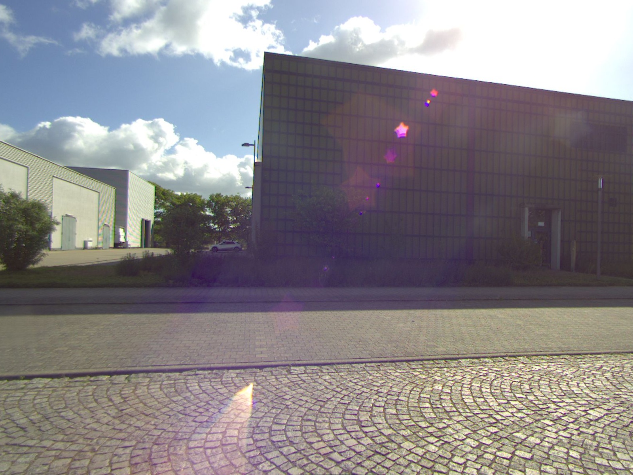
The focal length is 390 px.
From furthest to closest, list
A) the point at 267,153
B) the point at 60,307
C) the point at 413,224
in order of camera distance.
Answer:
the point at 413,224
the point at 267,153
the point at 60,307

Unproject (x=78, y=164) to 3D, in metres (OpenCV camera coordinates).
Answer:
(-36.98, -10.92, 63.57)

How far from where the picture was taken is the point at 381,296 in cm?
948

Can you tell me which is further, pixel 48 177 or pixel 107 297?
pixel 48 177

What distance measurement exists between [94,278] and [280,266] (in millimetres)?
5210

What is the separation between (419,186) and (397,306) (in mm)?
13746

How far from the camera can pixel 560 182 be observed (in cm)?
2231

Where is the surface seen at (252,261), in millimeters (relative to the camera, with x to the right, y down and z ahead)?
(-2096, 759, 13098)

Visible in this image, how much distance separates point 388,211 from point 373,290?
10.9 meters

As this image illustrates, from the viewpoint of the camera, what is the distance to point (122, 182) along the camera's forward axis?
64526 mm

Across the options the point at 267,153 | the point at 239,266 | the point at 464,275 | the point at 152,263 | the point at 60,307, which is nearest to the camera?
the point at 60,307

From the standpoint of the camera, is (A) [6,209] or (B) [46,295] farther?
(A) [6,209]

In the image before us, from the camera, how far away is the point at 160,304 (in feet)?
25.7

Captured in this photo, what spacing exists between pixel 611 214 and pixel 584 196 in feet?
7.20

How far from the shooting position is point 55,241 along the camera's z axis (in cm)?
4241

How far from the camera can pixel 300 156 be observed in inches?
772

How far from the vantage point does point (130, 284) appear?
10672 mm

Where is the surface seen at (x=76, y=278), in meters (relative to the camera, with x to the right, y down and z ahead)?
(-6.64, 1.11, 11.30)

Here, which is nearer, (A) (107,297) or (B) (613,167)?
(A) (107,297)

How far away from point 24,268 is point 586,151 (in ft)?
91.4

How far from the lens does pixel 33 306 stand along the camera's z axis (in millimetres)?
7481

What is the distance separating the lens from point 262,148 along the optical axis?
19.4 m

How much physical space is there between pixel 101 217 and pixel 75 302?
5302cm
